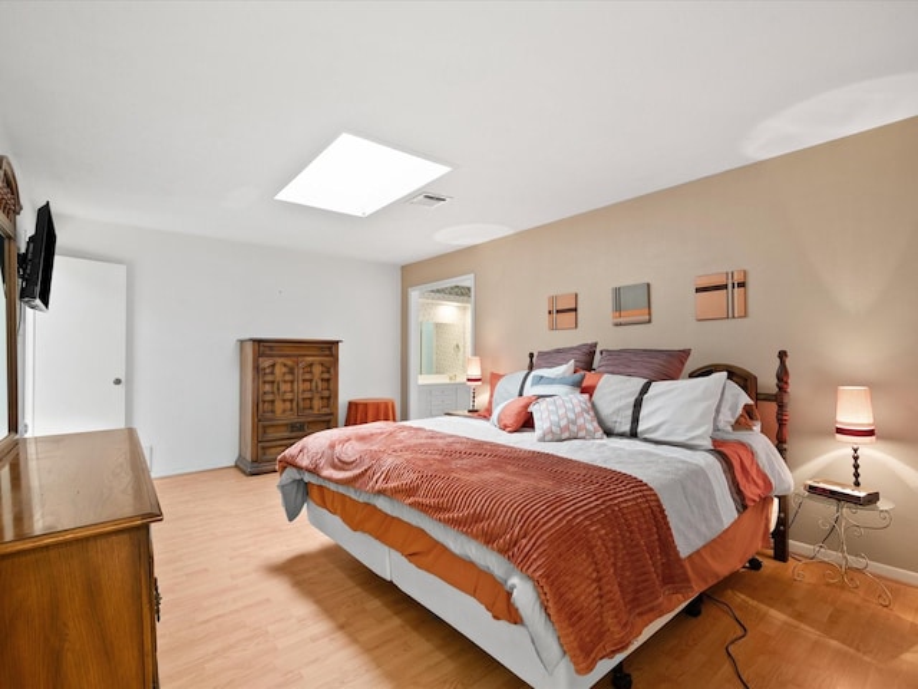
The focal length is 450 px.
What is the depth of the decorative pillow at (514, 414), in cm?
307.0
